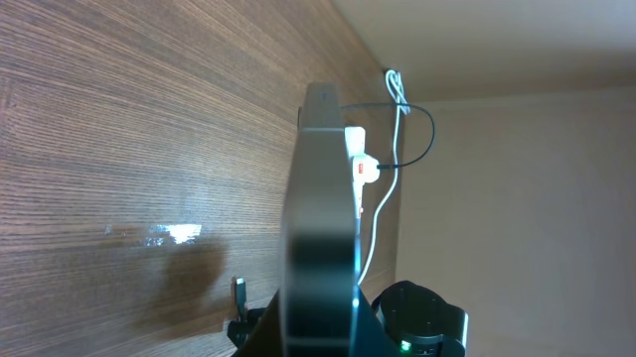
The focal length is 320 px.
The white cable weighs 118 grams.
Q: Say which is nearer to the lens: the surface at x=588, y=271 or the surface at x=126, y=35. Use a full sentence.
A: Of the surface at x=126, y=35 and the surface at x=588, y=271, the one nearer the lens is the surface at x=126, y=35.
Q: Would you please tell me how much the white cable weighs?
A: The white cable weighs 118 grams.
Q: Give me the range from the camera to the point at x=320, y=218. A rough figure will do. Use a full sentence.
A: The point at x=320, y=218 lies at roughly 6 centimetres from the camera.
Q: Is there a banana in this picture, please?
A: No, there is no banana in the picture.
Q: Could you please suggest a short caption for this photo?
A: Cables and dark equipment on a wood-grain surface
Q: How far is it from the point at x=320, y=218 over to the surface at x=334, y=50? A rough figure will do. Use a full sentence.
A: In the real scene, the point at x=320, y=218 and the surface at x=334, y=50 are separated by 55 centimetres, point to point.
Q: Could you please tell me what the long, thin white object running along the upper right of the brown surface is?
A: It is a white cable, bundled into loops at its upper end.
